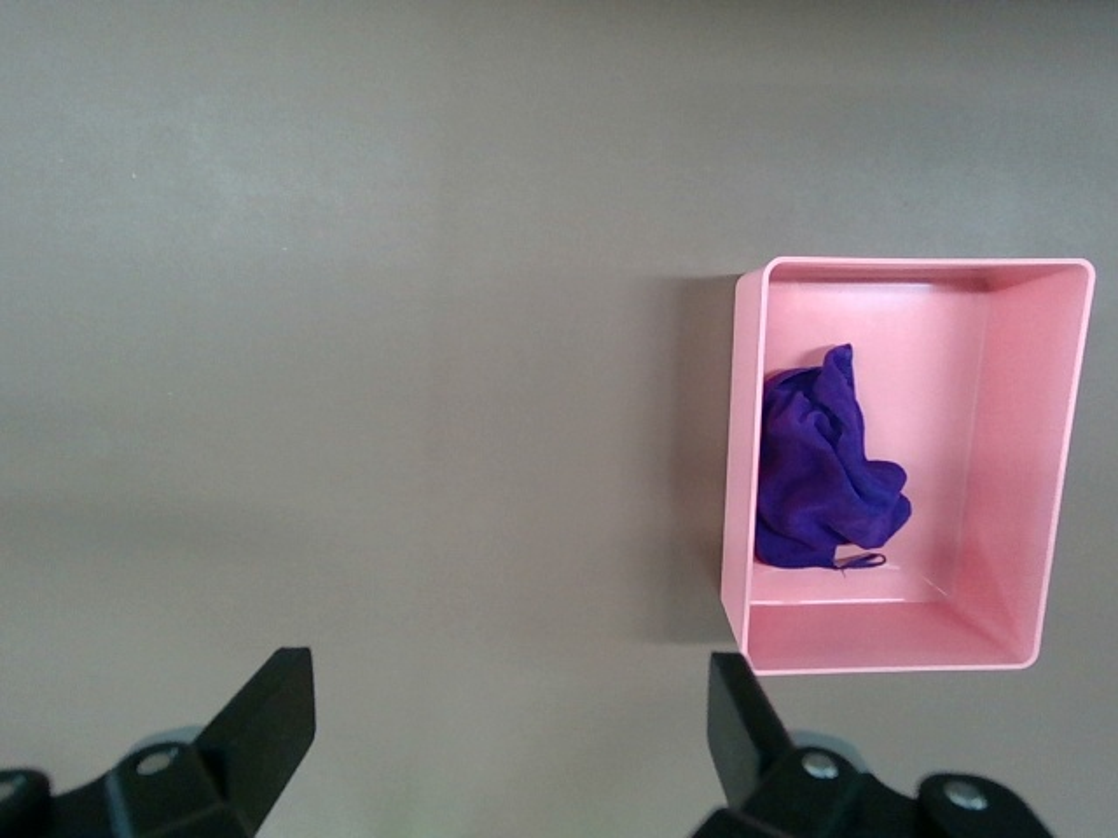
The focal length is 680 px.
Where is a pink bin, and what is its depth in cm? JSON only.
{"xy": [968, 344], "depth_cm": 58.5}
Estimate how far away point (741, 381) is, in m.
0.545
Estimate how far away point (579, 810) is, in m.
0.665
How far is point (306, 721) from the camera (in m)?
0.147
